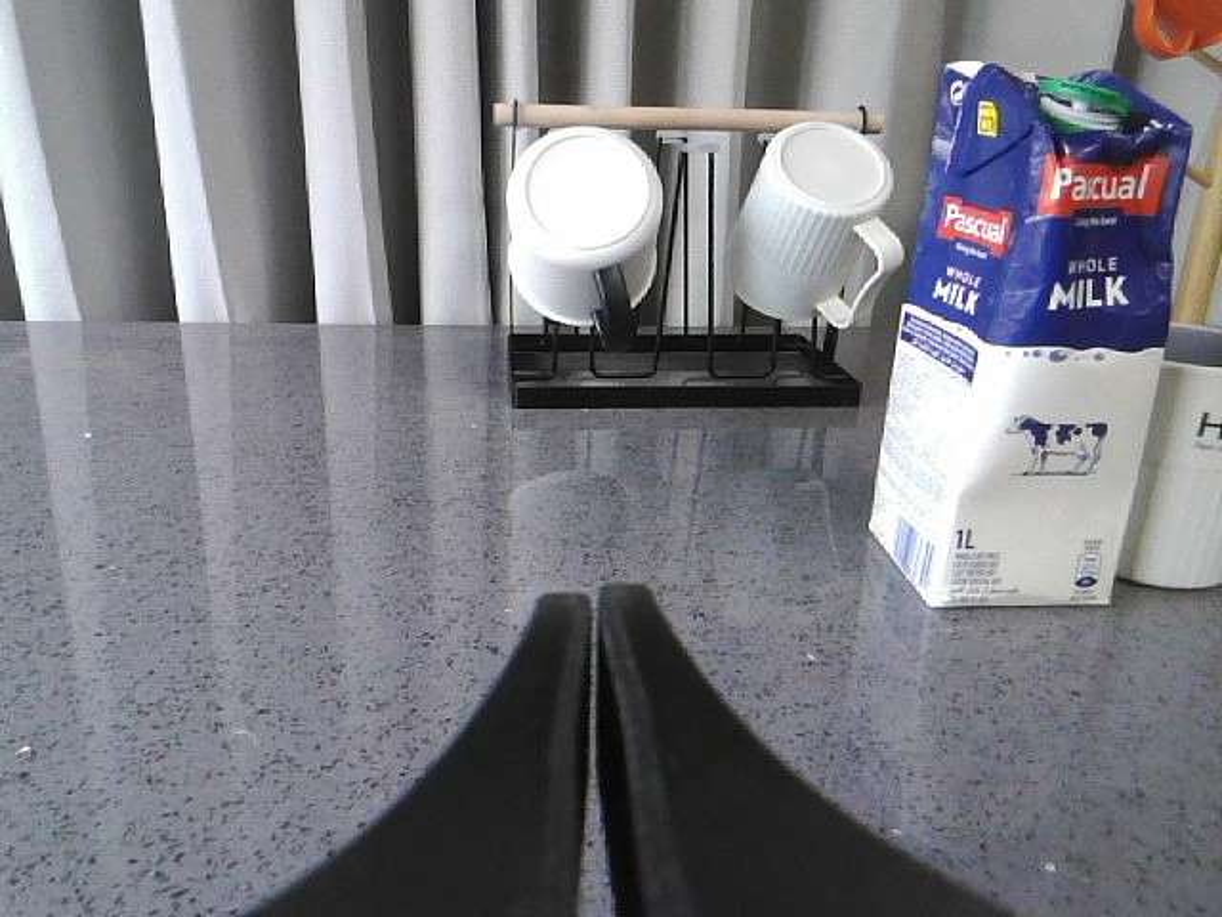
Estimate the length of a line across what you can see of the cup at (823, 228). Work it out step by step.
Physical size ≈ 11.7 cm
Opposite edges: (787, 320), (861, 136)
Size in the image = √((861 - 787)² + (320 - 136)²) = 198 px
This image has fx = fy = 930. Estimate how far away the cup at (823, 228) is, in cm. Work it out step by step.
Distance from the camera = focal length · physical size / size in the image = 930 · 11.7 / 198 = 55.0 cm
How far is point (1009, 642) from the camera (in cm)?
34.6
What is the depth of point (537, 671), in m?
0.092
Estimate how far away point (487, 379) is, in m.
0.634
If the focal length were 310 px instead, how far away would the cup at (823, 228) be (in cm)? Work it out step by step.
Distance from the camera = focal length · physical size / size in the image = 310 · 11.7 / 198 = 18.3 cm
